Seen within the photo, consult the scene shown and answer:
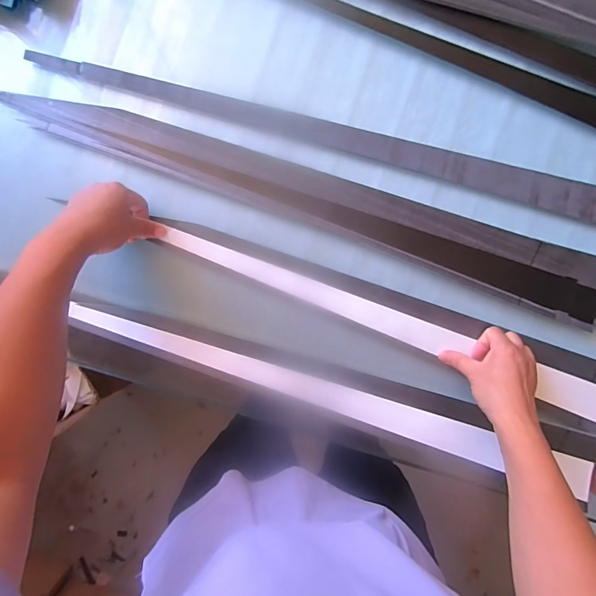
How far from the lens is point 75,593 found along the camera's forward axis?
1366 millimetres

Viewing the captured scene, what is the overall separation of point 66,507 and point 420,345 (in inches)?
57.47

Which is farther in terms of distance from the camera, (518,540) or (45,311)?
(518,540)

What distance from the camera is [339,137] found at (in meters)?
0.48

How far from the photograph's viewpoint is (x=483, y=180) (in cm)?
47.7

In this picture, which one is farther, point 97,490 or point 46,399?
point 97,490

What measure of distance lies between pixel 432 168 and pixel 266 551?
466mm

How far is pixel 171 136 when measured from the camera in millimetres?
474

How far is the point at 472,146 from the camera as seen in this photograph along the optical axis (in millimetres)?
477

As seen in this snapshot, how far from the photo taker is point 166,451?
52.74 inches

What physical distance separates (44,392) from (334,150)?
421mm

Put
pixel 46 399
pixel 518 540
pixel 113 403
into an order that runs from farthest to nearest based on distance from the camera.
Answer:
pixel 113 403 → pixel 518 540 → pixel 46 399

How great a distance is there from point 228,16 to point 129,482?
4.829ft

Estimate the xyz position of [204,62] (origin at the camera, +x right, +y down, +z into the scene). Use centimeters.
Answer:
(-13.0, -33.2, 48.2)

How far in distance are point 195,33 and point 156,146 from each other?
0.17m

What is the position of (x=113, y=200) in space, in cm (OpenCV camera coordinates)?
(-20.6, -11.2, 40.3)

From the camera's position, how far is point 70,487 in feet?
4.43

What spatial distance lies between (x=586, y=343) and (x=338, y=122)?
0.46 metres

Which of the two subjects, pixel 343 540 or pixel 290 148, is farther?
pixel 290 148

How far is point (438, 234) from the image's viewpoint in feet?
1.55

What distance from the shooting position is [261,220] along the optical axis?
487 mm

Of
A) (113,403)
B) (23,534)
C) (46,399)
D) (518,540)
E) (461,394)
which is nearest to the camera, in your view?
(23,534)

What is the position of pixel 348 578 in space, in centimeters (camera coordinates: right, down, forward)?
(3.8, 20.4, 28.1)
